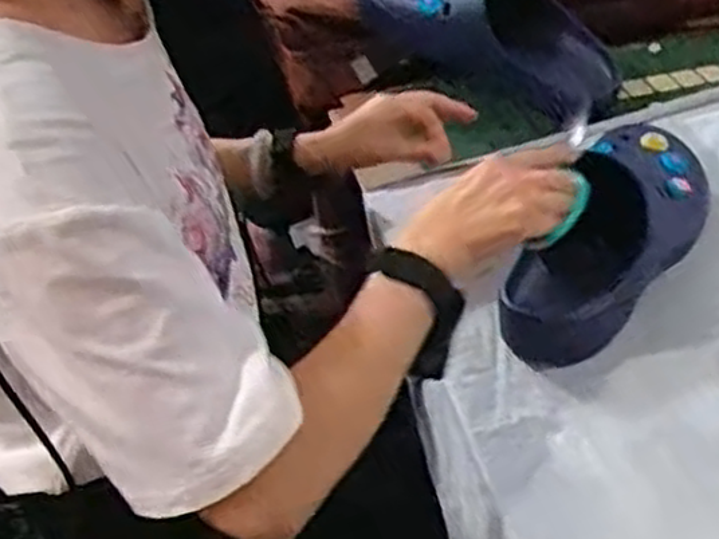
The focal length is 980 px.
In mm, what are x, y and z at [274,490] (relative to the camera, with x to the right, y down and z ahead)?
(-51, 131, 582)

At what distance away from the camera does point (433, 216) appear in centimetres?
67.4

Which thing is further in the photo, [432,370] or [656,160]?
[656,160]

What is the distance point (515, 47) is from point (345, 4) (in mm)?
199

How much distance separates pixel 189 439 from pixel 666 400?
0.35 meters

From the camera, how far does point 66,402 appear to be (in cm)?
55.1

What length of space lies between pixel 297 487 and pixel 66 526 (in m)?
0.26

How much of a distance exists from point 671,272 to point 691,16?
0.52 meters

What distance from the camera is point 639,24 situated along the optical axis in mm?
1200

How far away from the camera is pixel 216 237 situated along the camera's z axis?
0.67m

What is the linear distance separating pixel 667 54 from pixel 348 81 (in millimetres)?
391

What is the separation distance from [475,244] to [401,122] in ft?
0.79

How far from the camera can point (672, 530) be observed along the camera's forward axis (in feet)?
2.03

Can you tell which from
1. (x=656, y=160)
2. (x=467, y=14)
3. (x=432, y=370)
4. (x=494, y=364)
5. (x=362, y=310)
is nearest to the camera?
(x=362, y=310)

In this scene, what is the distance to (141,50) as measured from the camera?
2.137ft

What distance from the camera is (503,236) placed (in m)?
0.67

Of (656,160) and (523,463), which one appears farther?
(656,160)

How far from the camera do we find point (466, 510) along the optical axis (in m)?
0.69

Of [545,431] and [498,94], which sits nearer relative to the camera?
[545,431]

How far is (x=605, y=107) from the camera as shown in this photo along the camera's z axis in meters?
1.05

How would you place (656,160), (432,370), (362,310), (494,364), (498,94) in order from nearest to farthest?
1. (362,310)
2. (432,370)
3. (494,364)
4. (656,160)
5. (498,94)

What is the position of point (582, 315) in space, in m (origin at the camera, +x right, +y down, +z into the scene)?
(0.176, 0.037, 0.768)

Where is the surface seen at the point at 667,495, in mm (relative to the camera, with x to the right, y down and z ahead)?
(201, 148, 636)
